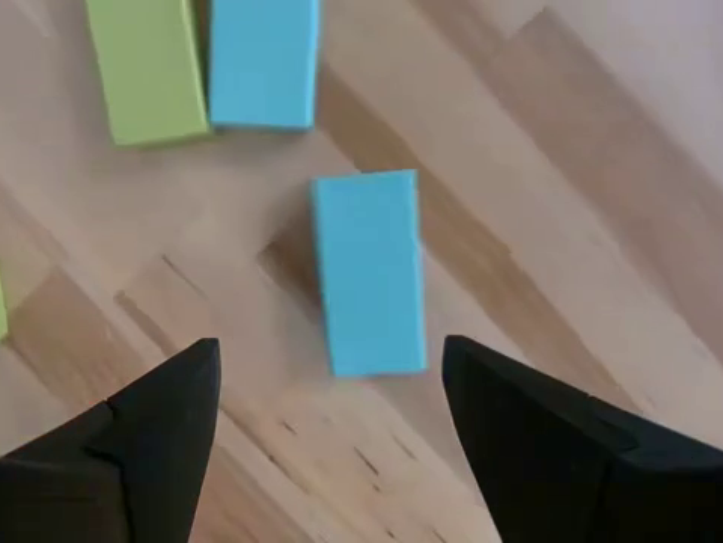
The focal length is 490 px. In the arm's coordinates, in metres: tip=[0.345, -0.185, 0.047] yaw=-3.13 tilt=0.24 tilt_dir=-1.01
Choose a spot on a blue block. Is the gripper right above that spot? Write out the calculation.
Blue block: pixel (369, 272)
Spot straight below the gripper: (343, 313)
Gap right in the picture ≈ 0.007 m
Gap up in the picture ≈ 0.013 m
Picture right, in the arm's axes = (cos(yaw), sin(yaw)) = (cos(-3.13), sin(-3.13)) = (-1.000, -0.012)
Picture up, in the arm's axes = (-sin(yaw), cos(yaw)) = (0.012, -1.000)
Move = gap right × picture right + gap up × picture up = 0.007 × (-1.000, -0.012) + 0.013 × (0.012, -1.000) = (-0.007, -0.013) m
Goal = tip + move = (0.345, -0.185) + (-0.007, -0.013) = (0.338, -0.198) m
Length of the move = √((-0.007)² + (-0.013)²) = 0.015 m
Lined up (within 0.02 m)? 0.015 < 0.02, so yes
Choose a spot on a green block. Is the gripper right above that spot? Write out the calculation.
Green block: pixel (149, 68)
Spot straight below the gripper: (343, 313)
Gap right in the picture ≈ -0.057 m
Gap up in the picture ≈ 0.072 m
Picture right, in the arm's axes = (cos(yaw), sin(yaw)) = (cos(-3.13), sin(-3.13)) = (-1.000, -0.012)
Picture up, in the arm's axes = (-sin(yaw), cos(yaw)) = (0.012, -1.000)
Move = gap right × picture right + gap up × picture up = -0.057 × (-1.000, -0.012) + 0.072 × (0.012, -1.000) = (0.058, -0.071) m
Goal = tip + move = (0.345, -0.185) + (0.058, -0.071) = (0.403, -0.256) m
Length of the move = √(0.058² + (-0.071)²) = 0.092 m
Lined up (within 0.02 m)? 0.092 ≥ 0.02, so no
